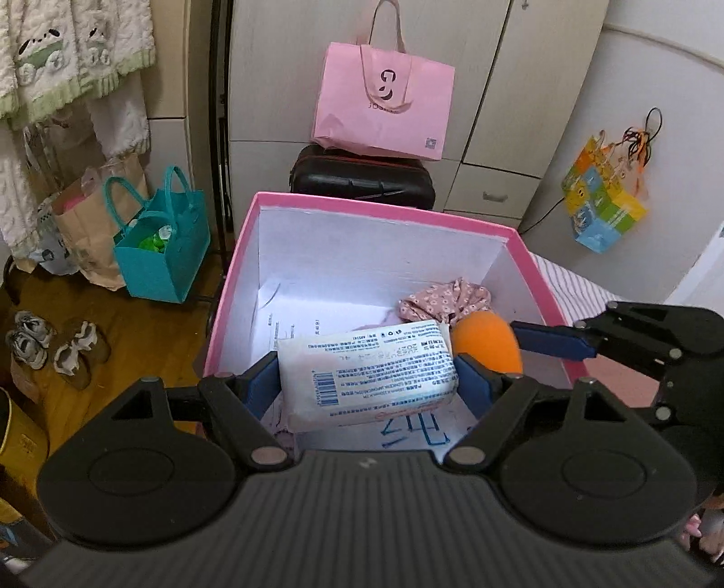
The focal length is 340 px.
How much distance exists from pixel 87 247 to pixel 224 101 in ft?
1.831

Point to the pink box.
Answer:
[244,253]

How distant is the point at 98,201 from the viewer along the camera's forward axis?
664mm

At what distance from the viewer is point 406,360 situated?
141mm

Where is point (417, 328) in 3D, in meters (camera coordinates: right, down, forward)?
(0.024, 0.022, 0.151)

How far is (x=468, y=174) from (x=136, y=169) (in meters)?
1.040

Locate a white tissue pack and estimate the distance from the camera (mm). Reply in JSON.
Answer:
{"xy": [365, 374], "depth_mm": 135}

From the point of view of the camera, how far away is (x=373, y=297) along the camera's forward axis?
29.7 centimetres

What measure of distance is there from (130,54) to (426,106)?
30.04 inches

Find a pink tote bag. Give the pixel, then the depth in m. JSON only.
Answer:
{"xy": [384, 98], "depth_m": 0.704}

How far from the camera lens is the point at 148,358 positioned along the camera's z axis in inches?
33.92

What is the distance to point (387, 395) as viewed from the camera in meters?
0.132

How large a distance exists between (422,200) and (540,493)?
800mm

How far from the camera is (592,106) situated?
0.786 metres

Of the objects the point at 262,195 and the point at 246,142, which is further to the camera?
the point at 246,142

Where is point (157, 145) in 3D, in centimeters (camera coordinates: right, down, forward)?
(-68.0, -43.7, 88.9)

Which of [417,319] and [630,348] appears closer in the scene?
[630,348]

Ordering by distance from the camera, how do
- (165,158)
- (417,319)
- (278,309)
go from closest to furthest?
(417,319)
(278,309)
(165,158)

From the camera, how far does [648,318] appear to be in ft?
0.452

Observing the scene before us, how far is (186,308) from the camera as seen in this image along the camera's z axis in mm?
1008

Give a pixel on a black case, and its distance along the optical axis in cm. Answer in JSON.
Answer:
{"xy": [363, 179], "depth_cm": 75.7}
